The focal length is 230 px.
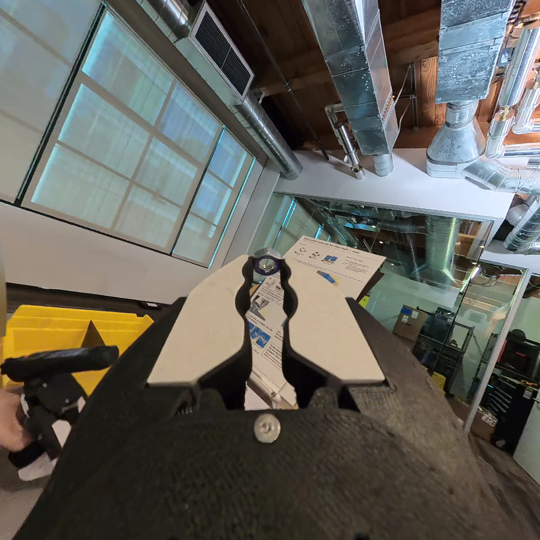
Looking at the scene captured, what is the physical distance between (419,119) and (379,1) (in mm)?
1303

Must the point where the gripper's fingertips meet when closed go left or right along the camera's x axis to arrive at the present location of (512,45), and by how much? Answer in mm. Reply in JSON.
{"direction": "right", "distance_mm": 1417}

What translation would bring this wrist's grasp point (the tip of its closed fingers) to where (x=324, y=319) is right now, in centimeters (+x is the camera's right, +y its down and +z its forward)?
(2.2, 2.5, -6.1)

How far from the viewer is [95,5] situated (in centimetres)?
205.7

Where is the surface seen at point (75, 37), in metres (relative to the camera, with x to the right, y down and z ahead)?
(-1.745, -2.092, 2.036)

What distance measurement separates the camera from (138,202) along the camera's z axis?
110.09 inches

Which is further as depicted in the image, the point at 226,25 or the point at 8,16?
the point at 226,25

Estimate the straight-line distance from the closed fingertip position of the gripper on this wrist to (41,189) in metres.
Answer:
3.06

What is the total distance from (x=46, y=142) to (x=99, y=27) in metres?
1.19

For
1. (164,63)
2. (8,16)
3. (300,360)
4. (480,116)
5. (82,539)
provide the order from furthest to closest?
(164,63) > (480,116) > (8,16) > (300,360) > (82,539)

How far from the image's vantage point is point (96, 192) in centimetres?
247.4

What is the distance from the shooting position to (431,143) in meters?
2.27

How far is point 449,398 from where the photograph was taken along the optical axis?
4.35m

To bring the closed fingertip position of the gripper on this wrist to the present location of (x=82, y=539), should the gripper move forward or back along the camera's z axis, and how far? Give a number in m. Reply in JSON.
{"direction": "back", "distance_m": 0.109}

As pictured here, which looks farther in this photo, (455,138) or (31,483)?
(455,138)

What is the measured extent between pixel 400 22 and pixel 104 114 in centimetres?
286.1

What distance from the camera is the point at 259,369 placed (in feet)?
1.80

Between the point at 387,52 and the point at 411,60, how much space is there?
0.693 ft

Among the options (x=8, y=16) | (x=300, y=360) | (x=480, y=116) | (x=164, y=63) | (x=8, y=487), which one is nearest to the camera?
(x=300, y=360)

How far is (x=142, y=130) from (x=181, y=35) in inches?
41.35

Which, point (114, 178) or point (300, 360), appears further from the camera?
point (114, 178)

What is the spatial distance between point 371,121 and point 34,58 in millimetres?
2967

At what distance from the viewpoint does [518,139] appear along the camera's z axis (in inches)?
85.55

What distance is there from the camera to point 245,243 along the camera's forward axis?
3798mm

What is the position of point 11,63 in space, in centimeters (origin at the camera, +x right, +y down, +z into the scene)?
(-208.9, -167.1, 183.0)

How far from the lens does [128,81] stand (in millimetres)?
2394

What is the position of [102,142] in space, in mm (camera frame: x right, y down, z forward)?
(-1770, -1348, 2390)
